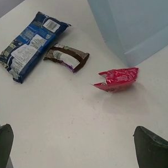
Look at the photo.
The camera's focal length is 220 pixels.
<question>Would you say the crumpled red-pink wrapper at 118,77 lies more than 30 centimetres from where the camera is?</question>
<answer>Yes.</answer>
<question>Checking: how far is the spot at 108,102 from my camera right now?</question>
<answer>44.0 centimetres.</answer>
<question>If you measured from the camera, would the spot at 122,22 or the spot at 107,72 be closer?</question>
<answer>The spot at 122,22.</answer>
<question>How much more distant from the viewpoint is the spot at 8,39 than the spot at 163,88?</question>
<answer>29.7 centimetres.</answer>
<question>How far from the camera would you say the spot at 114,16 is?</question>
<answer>36.0 centimetres.</answer>
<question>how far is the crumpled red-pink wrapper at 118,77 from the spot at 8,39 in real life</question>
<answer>43.8 centimetres.</answer>
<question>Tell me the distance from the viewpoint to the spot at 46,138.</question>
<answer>44.5 centimetres.</answer>
